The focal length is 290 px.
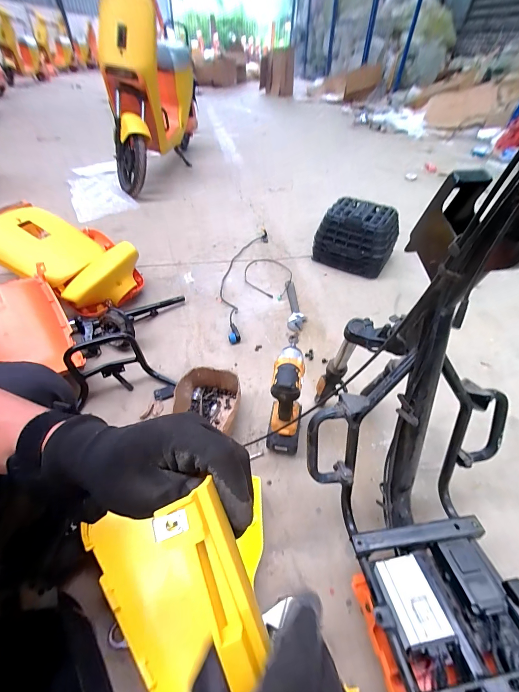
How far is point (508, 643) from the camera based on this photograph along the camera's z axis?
39.9 centimetres

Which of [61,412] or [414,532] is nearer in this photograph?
[61,412]

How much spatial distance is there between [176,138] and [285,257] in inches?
60.04

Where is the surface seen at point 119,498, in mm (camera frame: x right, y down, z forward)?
(-95, 103, 195)

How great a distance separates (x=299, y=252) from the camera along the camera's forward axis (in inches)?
53.58

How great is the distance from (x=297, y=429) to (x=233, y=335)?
0.410 metres

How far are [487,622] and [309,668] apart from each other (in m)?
0.496

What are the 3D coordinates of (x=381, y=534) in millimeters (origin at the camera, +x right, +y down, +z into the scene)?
(212, 328, 502)

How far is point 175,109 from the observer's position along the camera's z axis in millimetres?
1896

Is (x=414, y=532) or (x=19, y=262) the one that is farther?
(x=19, y=262)

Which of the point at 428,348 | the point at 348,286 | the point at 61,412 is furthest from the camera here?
the point at 348,286

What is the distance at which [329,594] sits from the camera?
54.0cm

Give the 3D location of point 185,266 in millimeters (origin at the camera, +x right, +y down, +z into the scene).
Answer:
(-332, -356, 1295)

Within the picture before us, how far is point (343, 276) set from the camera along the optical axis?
1228mm

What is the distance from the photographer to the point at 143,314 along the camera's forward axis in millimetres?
1043

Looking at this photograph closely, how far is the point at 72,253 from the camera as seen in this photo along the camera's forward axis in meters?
1.109

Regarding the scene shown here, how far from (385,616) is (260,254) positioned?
4.156 ft

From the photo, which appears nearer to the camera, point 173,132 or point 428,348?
point 428,348

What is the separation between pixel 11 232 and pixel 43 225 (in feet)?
0.378

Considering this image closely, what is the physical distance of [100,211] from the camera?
1748mm

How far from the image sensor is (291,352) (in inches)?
24.28

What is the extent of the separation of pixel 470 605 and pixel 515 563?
8.79 inches

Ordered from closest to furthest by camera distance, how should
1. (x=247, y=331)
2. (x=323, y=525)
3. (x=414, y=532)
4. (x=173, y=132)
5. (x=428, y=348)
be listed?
(x=428, y=348) → (x=414, y=532) → (x=323, y=525) → (x=247, y=331) → (x=173, y=132)
